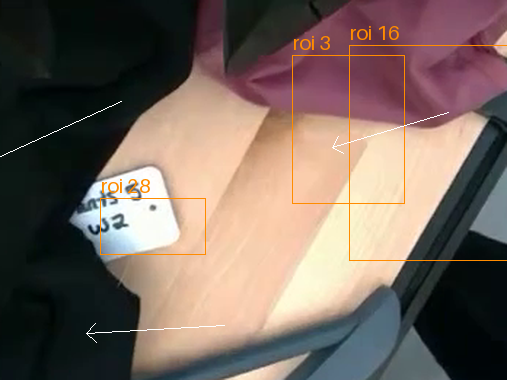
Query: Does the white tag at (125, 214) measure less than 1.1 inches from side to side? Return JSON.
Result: {"estimate": false}
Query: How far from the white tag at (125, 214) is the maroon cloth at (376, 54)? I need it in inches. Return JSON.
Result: {"estimate_in": 4.8}
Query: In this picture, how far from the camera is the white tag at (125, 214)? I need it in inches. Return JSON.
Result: {"estimate_in": 7.8}
